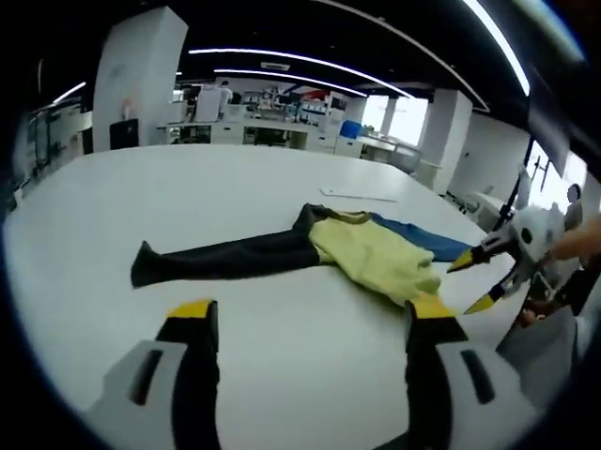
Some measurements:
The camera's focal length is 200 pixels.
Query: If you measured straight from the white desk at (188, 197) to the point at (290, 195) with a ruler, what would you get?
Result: 0.28 m.
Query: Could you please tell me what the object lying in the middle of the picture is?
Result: It is a long-sleeved top, laid out flat.
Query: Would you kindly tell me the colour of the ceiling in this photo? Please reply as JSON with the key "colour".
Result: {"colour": "black"}
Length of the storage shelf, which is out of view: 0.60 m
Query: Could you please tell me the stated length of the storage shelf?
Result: It is 0.60 m.
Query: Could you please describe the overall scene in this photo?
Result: The photo shows a wide-angle view of a large white table in an office or workshop, with a garment spread out on it. Gripper fingers with yellow tips reach in from the bottom, and another yellow-tipped gripper is visible on the right. In the background there are more work surfaces, white pillars and bright strip lights on a dark ceiling.
